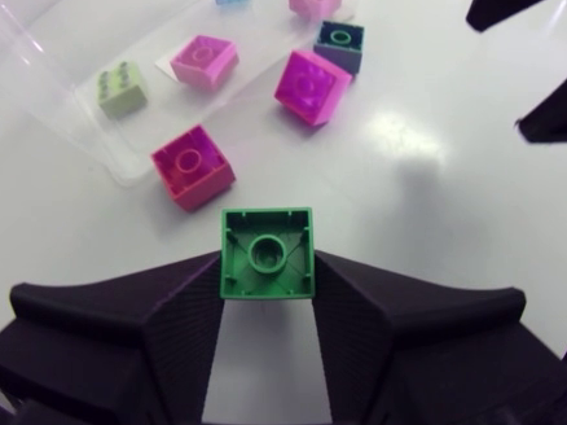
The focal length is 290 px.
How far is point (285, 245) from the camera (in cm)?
10.6
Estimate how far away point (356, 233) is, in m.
0.14
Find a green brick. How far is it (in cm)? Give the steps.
Position in the image: (267, 233)
Edges: (267, 209), (267, 298)
Span in pixels = 298 - 209 = 89 px
True span ~ 3.2 cm
Depth = focal length * true span / span in pixels = 290 * 3.2 / 89 = 10.4 cm
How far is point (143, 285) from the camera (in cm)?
6.2
